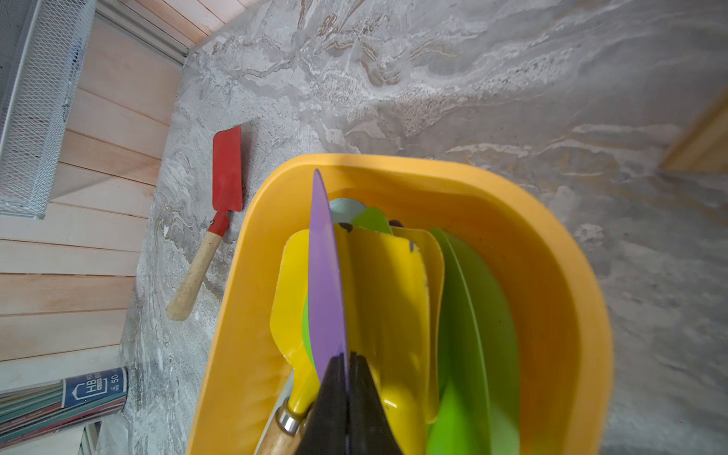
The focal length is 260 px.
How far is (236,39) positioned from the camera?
0.36 meters

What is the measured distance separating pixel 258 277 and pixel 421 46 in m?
0.18

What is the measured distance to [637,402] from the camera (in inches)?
3.82

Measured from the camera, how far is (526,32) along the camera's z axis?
0.14m

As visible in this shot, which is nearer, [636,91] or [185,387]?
[636,91]

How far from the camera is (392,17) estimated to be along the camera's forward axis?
19.7 cm

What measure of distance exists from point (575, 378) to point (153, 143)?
0.70 m

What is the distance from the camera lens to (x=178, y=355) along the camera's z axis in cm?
32.3

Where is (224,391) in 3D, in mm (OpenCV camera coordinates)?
(-80, 101, 164)

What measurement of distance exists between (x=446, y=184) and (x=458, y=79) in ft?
0.34

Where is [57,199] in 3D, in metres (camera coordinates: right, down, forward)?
(-0.511, -0.040, 0.444)

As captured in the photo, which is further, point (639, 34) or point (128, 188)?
point (128, 188)

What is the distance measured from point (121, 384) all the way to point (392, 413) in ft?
1.70

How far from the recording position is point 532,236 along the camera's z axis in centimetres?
7.4

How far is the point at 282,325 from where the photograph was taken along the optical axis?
148 millimetres

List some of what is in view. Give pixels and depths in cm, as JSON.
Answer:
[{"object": "red shovel", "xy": [227, 173], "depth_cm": 29.4}]

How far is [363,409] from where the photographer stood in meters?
0.07

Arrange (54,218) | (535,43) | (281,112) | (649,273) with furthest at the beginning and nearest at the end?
(54,218)
(281,112)
(535,43)
(649,273)
